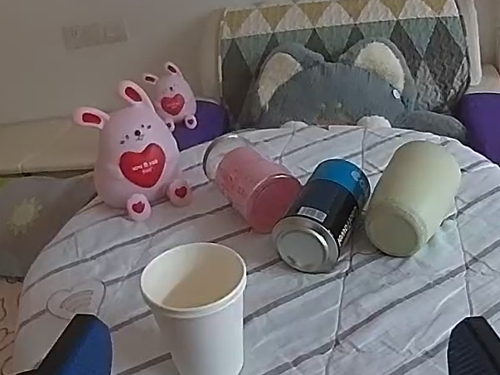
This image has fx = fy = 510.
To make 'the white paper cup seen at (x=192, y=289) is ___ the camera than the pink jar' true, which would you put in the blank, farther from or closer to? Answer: Closer to.
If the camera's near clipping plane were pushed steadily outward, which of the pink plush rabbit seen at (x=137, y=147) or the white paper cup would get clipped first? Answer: The white paper cup.
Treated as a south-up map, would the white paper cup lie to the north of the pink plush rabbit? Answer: Yes.
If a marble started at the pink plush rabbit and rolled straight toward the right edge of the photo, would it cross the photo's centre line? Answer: Yes.
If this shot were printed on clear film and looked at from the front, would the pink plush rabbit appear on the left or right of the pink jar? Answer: Left.
